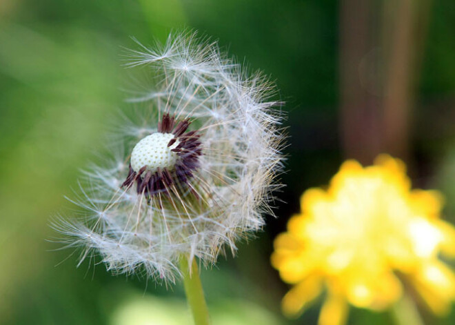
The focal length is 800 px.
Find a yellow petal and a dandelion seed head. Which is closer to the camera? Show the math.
Yellow petal: pixel (300, 297), depth: about 18.4 cm
Dandelion seed head: pixel (180, 163), depth: about 11.8 cm
Compare the depths: 11.8 < 18.4
Answer: dandelion seed head
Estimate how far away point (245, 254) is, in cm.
24.1
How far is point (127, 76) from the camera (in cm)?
25.3
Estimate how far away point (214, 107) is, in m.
0.143
